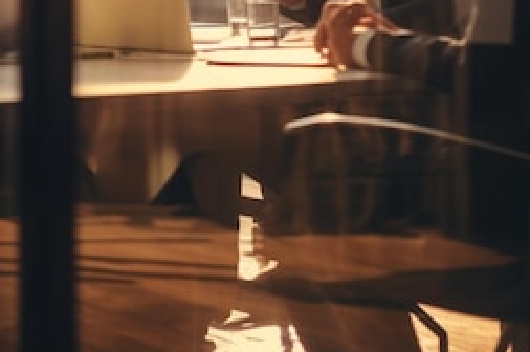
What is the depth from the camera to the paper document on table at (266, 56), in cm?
321.5
